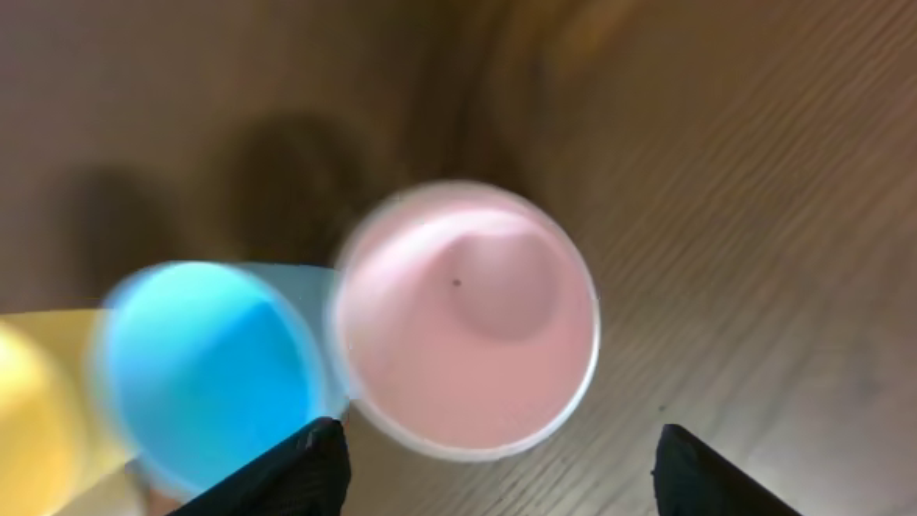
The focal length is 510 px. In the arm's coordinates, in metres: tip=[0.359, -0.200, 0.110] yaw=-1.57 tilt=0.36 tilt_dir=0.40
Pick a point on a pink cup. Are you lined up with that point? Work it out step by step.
Pink cup: pixel (467, 318)
Spot straight below the gripper: (535, 340)
Gap right in the image: about -0.028 m
Gap up in the image: about 0.007 m
Image right, in the arm's axes = (cos(yaw), sin(yaw)) = (cos(-1.57), sin(-1.57)) = (0.001, -1.000)
Image up, in the arm's axes = (-sin(yaw), cos(yaw)) = (1.000, 0.001)
Move = gap right * image right + gap up * image up = -0.028 * (0.001, -1.000) + 0.007 * (1.000, 0.001) = (0.007, 0.028) m
New position = tip + move = (0.359, -0.200) + (0.007, 0.028) = (0.366, -0.172) m
Length of the move = sqrt(0.007^2 + 0.028^2) = 0.029 m
Lined up (within 0.02 m)? 0.029 >= 0.02, so no
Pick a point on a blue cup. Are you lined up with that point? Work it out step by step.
Blue cup: pixel (212, 374)
Spot straight below the gripper: (535, 340)
Gap right in the image: about -0.108 m
Gap up in the image: about -0.007 m
Image right, in the arm's axes = (cos(yaw), sin(yaw)) = (cos(-1.57), sin(-1.57)) = (0.001, -1.000)
Image up, in the arm's axes = (-sin(yaw), cos(yaw)) = (1.000, 0.001)
Move = gap right * image right + gap up * image up = -0.108 * (0.001, -1.000) + (-0.007) * (1.000, 0.001) = (-0.007, 0.108) m
New position = tip + move = (0.359, -0.200) + (-0.007, 0.108) = (0.352, -0.092) m
Length of the move = sqrt((-0.007)^2 + 0.108^2) = 0.108 m
Lined up (within 0.02 m)? 0.108 >= 0.02, so no
